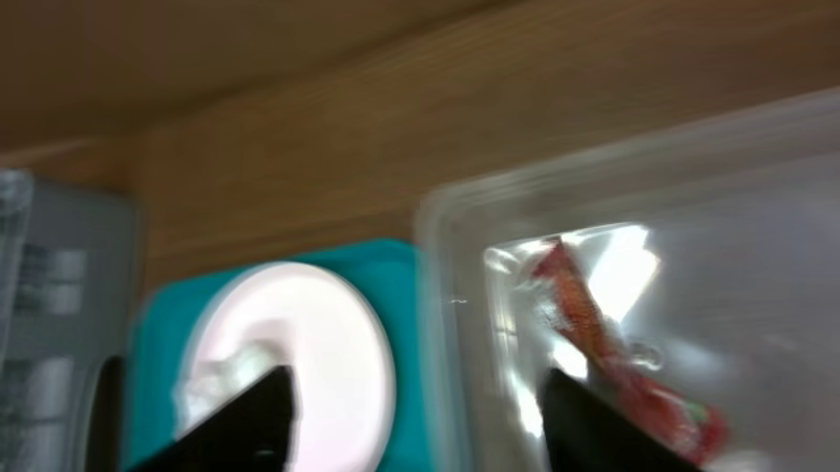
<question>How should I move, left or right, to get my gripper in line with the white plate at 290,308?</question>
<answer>left</answer>
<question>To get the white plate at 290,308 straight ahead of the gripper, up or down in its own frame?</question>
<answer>down</answer>
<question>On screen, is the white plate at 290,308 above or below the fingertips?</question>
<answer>above</answer>
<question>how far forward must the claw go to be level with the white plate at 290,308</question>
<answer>roughly 19.6 cm</answer>
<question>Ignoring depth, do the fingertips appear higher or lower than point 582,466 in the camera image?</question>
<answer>higher</answer>
